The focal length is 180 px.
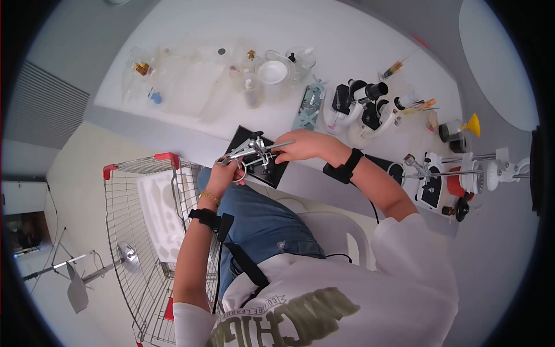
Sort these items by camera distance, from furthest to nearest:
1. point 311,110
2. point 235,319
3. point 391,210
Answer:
point 311,110
point 391,210
point 235,319

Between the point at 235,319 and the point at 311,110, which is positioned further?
the point at 311,110

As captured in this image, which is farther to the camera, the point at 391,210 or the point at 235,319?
the point at 391,210

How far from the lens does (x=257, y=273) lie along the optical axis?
0.344 metres

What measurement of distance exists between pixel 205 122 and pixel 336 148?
1.437ft

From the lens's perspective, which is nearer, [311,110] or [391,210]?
[391,210]

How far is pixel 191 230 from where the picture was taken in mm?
344

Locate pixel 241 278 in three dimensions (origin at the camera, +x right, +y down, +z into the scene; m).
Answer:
(-0.071, 0.246, 0.351)

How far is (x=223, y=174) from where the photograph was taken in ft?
1.381

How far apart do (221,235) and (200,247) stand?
7.1cm

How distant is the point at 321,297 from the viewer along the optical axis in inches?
6.88

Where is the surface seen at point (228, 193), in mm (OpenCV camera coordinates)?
(-147, 74, 579)

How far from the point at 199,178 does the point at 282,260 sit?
48.9 centimetres

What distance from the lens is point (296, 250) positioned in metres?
0.391

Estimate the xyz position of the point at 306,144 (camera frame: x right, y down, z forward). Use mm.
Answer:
(72, -57, 377)

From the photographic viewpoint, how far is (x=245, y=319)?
0.626 feet

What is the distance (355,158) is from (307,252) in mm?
244

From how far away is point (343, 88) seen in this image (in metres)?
0.475

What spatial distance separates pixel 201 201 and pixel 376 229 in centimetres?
36.7

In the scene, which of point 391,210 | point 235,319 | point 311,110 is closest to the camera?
point 235,319

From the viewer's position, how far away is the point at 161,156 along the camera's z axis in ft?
1.739

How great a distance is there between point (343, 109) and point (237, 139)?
0.346 meters

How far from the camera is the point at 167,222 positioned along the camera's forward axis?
691 mm
